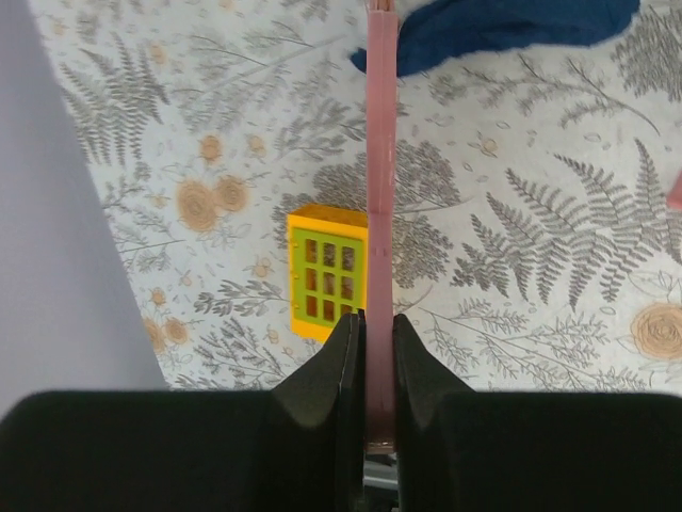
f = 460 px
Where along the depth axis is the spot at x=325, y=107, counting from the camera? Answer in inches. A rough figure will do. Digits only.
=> 13
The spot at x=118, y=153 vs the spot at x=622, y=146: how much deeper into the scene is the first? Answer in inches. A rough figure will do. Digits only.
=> 7
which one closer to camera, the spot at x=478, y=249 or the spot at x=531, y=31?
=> spot at x=531, y=31
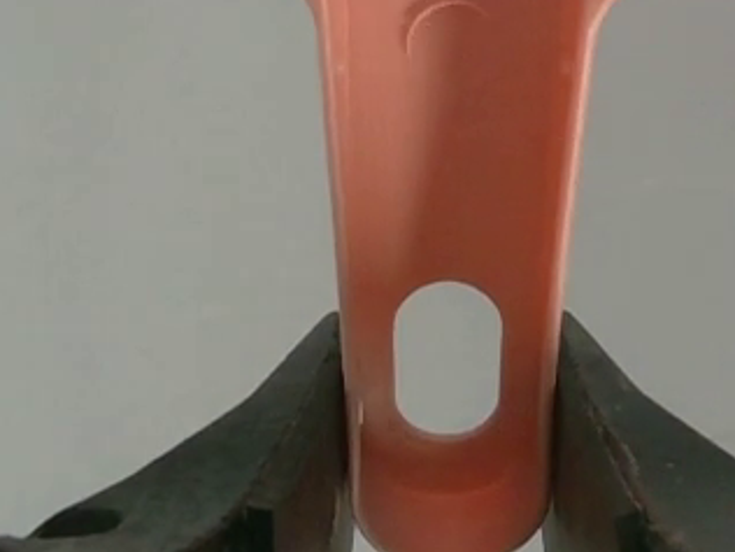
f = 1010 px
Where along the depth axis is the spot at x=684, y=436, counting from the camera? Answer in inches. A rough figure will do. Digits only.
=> 4
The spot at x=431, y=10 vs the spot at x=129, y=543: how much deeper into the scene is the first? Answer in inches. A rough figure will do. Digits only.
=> 1
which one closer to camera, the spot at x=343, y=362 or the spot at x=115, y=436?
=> spot at x=343, y=362
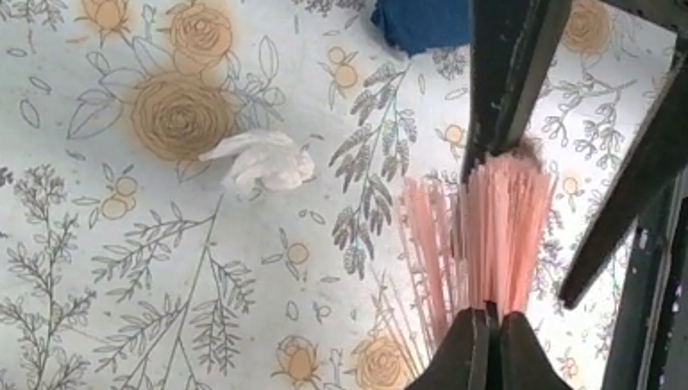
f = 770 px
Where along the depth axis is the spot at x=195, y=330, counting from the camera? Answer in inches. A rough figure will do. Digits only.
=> 13
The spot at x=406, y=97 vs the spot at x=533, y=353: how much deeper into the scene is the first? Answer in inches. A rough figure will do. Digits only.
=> 11
